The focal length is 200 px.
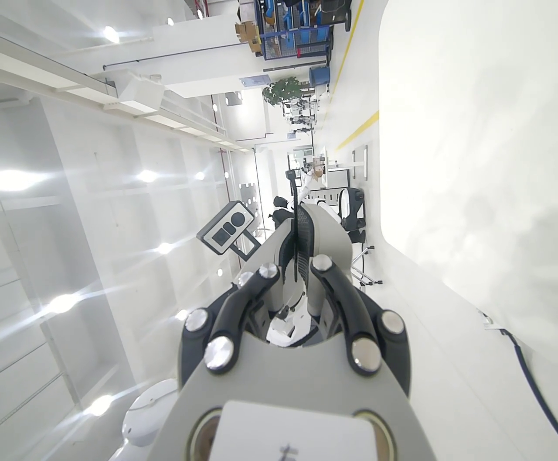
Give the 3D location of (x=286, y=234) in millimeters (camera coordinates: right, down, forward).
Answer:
(-5, 10, 110)

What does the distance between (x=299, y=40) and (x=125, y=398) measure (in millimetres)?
7688

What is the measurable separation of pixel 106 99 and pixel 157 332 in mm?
4999

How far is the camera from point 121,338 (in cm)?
377.3

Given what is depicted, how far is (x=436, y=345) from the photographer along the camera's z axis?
4.691 feet

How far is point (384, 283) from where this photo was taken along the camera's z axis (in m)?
2.340

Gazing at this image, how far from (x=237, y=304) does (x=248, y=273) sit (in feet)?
0.056

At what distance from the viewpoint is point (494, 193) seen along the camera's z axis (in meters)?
0.230

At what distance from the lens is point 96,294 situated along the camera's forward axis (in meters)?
3.576

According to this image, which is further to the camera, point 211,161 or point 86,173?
point 211,161

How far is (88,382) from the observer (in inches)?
131.73

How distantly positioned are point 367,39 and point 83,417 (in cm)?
701.7

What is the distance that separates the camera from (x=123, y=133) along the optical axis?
427.7cm

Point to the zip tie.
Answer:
(296, 192)

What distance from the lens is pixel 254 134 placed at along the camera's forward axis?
23.453ft

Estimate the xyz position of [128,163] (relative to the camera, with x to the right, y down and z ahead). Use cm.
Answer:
(-370.3, -115.9, 429.2)

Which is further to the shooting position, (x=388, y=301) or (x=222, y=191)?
(x=222, y=191)

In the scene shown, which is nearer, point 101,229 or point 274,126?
point 101,229
